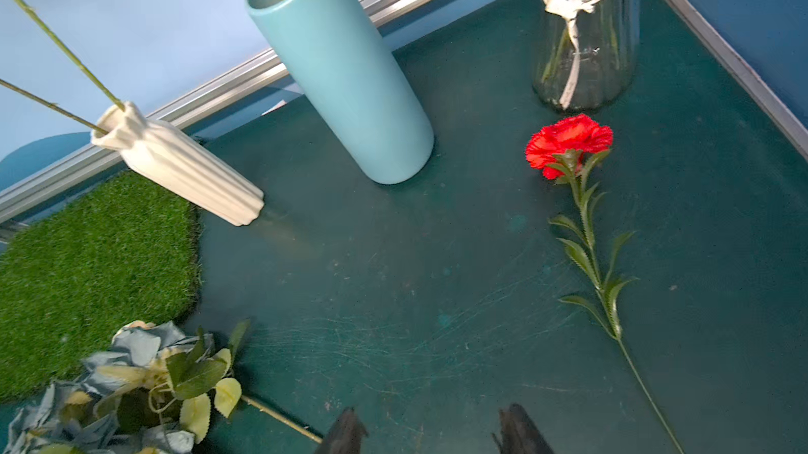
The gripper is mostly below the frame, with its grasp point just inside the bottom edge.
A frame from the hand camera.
Input: To center the gripper's aim on the red carnation near (x=574, y=134), which vertical direction in the camera picture?
Output: Up.
Input: How far in front of the end effector tip, along its axis, is the thin stem near (x=619, y=340), in centimetres?
Output: 15.6 cm.
Input: How far across, left or right, is the red carnation near (x=574, y=134) from the jaws, in centimetres?
Output: Right 13.3 cm.
